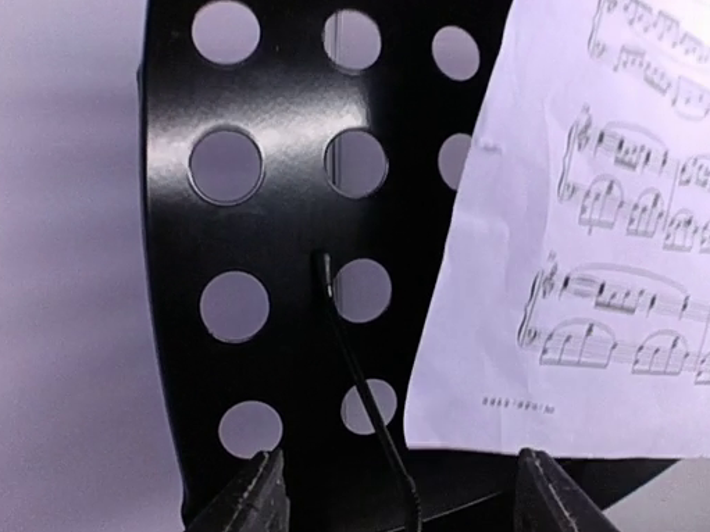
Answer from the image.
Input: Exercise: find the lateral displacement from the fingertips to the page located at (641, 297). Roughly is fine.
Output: Right: 3 inches.
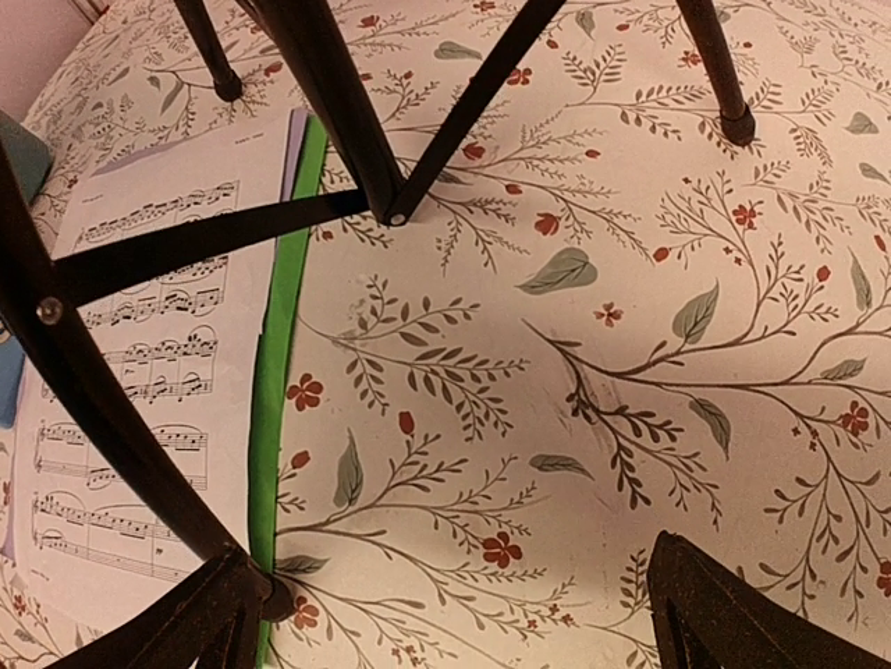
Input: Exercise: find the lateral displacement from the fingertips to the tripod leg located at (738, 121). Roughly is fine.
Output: Right: 5 inches.
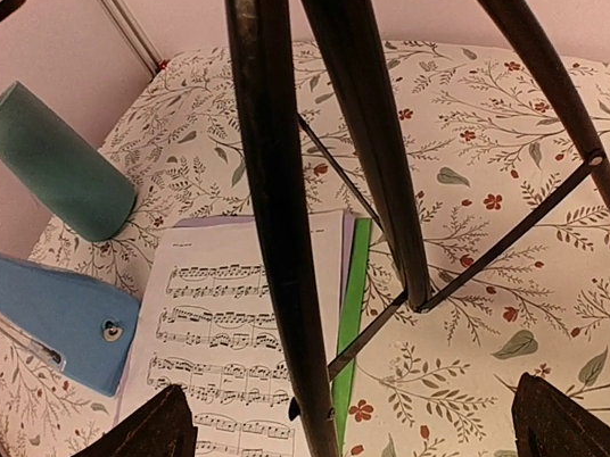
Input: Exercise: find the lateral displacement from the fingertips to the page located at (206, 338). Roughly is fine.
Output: Left: 5 inches.
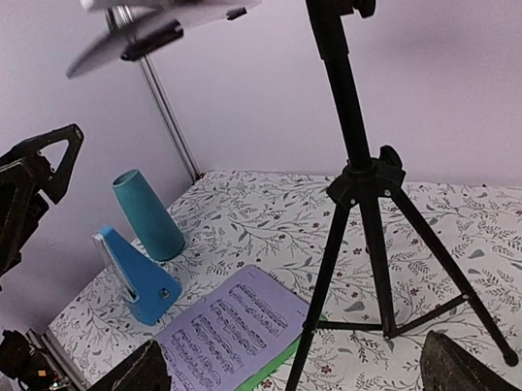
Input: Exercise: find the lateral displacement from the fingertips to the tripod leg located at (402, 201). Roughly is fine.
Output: Right: 4 inches.
